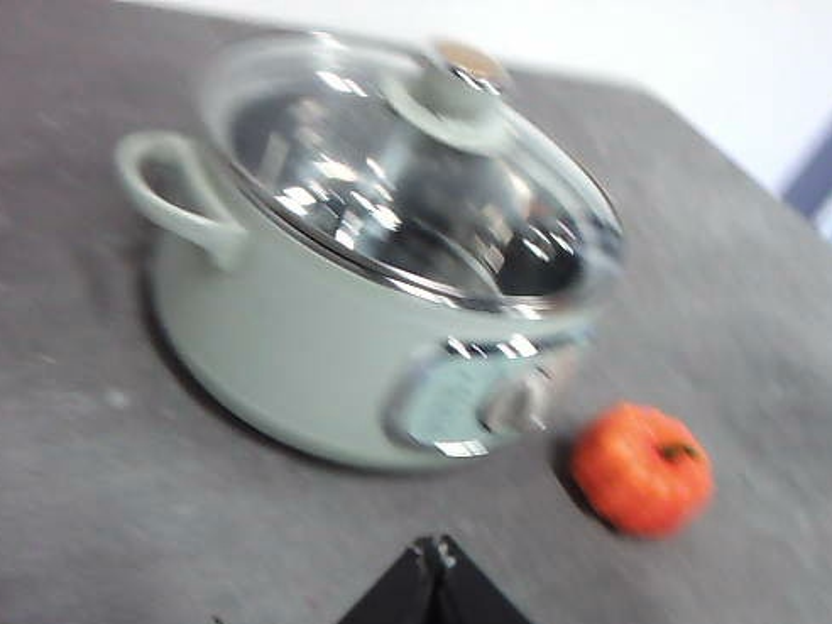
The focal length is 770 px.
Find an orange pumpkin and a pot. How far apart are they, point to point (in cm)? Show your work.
Orange pumpkin: pixel (641, 469), depth ≈ 45.0 cm
Pot: pixel (322, 257), depth ≈ 32.6 cm
Offset in the image plane ≈ 19.7 cm
Depth offset = 45.0 - 32.6 = 12.4 cm
Distance = √(offset in the image plane² + depth offset²) = √(19.7² + 12.4²) = 23.3 cm
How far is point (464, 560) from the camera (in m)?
0.12
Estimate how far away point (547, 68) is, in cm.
104.4
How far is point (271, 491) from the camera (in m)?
0.40
